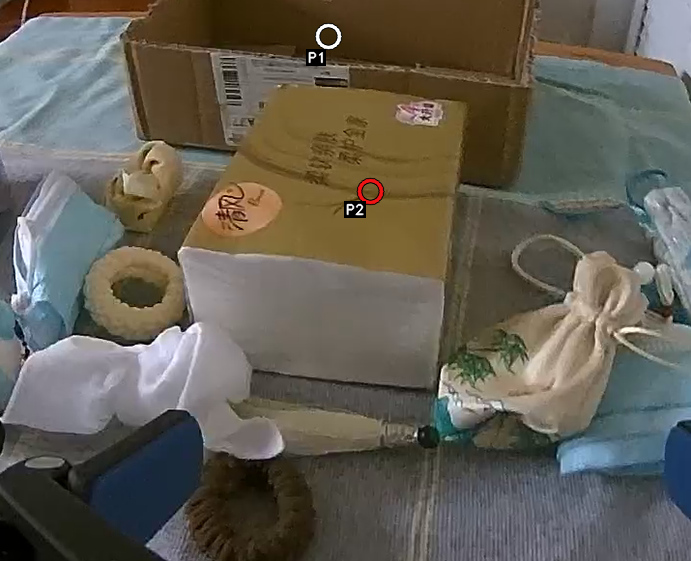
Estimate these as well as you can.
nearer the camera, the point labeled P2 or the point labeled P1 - The point labeled P2.
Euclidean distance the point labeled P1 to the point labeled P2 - 24.7 centimetres.
